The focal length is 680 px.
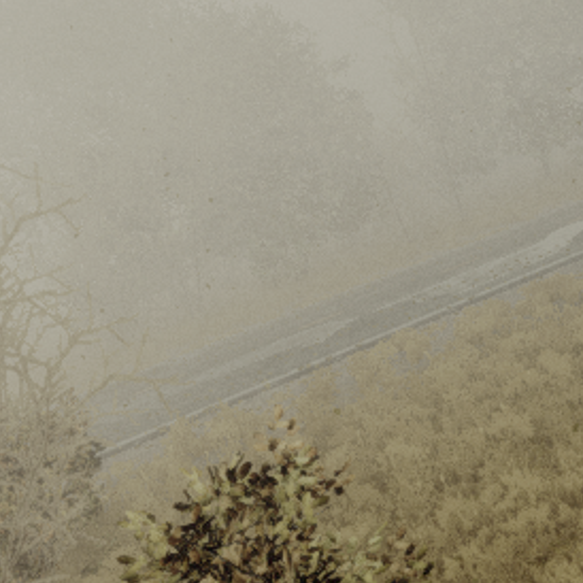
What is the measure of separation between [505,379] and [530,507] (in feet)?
12.9

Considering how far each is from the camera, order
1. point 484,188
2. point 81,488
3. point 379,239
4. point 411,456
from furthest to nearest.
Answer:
point 484,188, point 379,239, point 81,488, point 411,456

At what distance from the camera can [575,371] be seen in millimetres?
11272

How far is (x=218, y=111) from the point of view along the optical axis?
99.2 feet

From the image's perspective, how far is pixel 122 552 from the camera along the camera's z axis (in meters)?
10.4

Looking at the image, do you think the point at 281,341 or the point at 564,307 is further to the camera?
the point at 281,341

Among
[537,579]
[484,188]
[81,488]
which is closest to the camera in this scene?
[537,579]

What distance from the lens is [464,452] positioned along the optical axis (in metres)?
9.94

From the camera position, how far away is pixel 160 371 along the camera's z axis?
70.8ft

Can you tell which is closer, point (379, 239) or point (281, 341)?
point (281, 341)

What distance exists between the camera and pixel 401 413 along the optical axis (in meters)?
12.1

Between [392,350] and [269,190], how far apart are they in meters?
14.8

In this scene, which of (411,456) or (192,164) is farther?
(192,164)

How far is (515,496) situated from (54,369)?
18.4ft

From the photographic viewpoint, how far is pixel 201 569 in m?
4.70

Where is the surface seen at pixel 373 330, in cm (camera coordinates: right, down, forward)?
(215, 92, 1788)

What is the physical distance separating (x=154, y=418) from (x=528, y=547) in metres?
10.8

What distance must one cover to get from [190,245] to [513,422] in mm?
23424

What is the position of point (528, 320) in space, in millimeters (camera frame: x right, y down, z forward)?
(5134, 549, 14690)

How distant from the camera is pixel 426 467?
1037cm

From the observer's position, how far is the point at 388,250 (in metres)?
28.3

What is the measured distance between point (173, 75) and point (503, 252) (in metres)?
16.0

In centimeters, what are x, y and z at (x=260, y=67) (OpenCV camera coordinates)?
(-128, -954, 2775)
